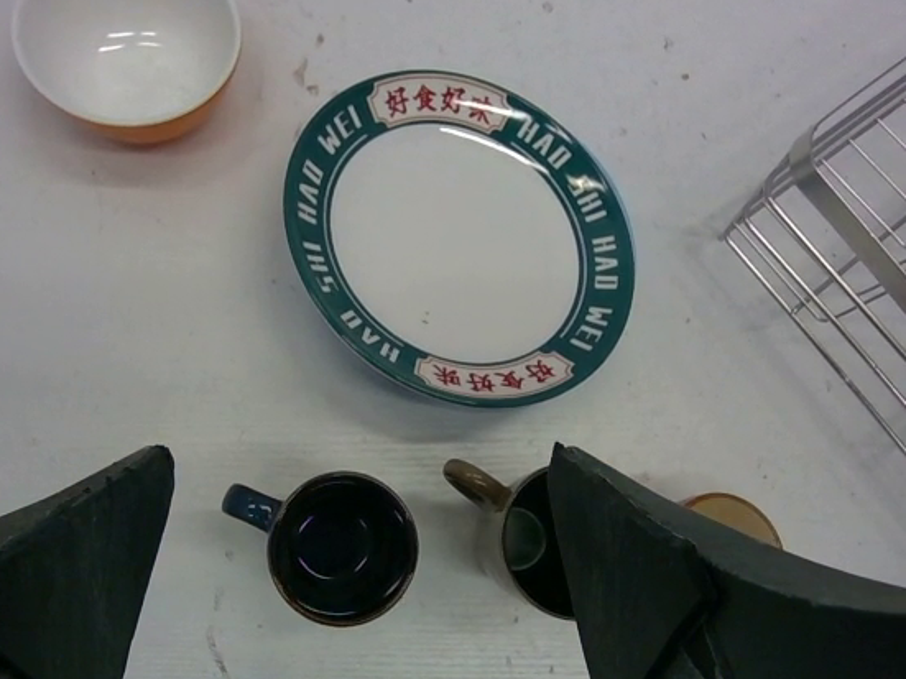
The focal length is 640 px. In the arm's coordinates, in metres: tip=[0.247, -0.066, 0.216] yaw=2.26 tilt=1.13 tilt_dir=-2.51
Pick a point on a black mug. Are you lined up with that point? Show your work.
Black mug: at (341, 536)
Spot straight below the gripper: (323, 537)
Offset right in the picture ≈ 0.009 m
Offset up in the picture ≈ 0.000 m
Picture right, in the arm's axes = (cos(yaw), sin(yaw)) = (cos(2.26), sin(2.26)) = (-0.636, 0.772)
Picture up, in the arm's axes = (-sin(yaw), cos(yaw)) = (-0.772, -0.636)
Move = offset right × picture right + offset up × picture up = 0.009 × (-0.636, 0.772) + 0.000 × (-0.772, -0.636) = (-0.006, 0.007) m
Target = tip + move = (0.247, -0.066) + (-0.006, 0.007) = (0.241, -0.059) m
Length of the move = √((-0.006)² + 0.007²) = 0.009 m
Lined up (within 0.02 m)? 0.009 < 0.02, so yes
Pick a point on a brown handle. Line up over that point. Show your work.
Brown handle: at (487, 492)
Spot straight below the gripper: (323, 537)
Offset right in the picture ≈ 0.071 m
Offset up in the picture ≈ 0.017 m
Picture right, in the arm's axes = (cos(yaw), sin(yaw)) = (cos(2.26), sin(2.26)) = (-0.636, 0.772)
Picture up, in the arm's axes = (-sin(yaw), cos(yaw)) = (-0.772, -0.636)
Move = offset right × picture right + offset up × picture up = 0.071 × (-0.636, 0.772) + 0.017 × (-0.772, -0.636) = (-0.058, 0.044) m
Target = tip + move = (0.247, -0.066) + (-0.058, 0.044) = (0.189, -0.022) m
Length of the move = √((-0.058)² + 0.044²) = 0.073 m
Lined up to begin with (within 0.02 m)? 0.073 ≥ 0.02, so no
